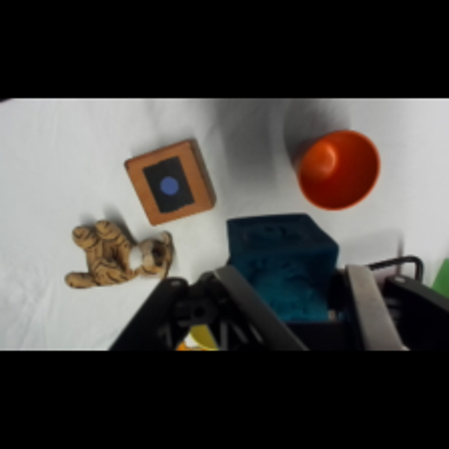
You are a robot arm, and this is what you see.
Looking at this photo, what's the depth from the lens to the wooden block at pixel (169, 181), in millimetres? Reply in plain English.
The camera is separated from the wooden block at pixel (169, 181) by 290 mm.
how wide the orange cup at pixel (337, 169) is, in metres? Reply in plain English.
The width across the orange cup at pixel (337, 169) works out to 0.087 m.
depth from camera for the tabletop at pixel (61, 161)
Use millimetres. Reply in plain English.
In this image, the depth of the tabletop at pixel (61, 161) is roughly 326 mm.
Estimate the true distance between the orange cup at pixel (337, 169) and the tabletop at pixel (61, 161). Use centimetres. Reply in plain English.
Going straight from the orange cup at pixel (337, 169) to the tabletop at pixel (61, 161) covers 36.1 cm.
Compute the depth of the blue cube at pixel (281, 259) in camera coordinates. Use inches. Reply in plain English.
The distance from the camera to the blue cube at pixel (281, 259) is 4.8 in.
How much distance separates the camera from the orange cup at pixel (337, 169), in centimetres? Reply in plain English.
The estimated depth of the orange cup at pixel (337, 169) from the camera is 29.8 cm.
